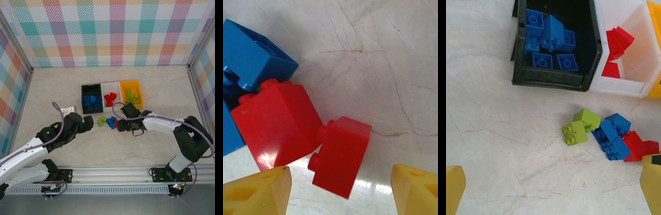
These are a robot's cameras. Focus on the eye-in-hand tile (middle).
* **the blue brick @ x=249, y=54 vert. offset from the tool axis, wrist cam:** up: 6 cm
* **claw alignment to the larger red brick @ x=276, y=126:** left: 3 cm; up: 3 cm
* **forward fingertip travel left to the blue brick @ x=249, y=54:** 2 cm
* **the blue brick @ x=249, y=54 left/right of gripper:** left
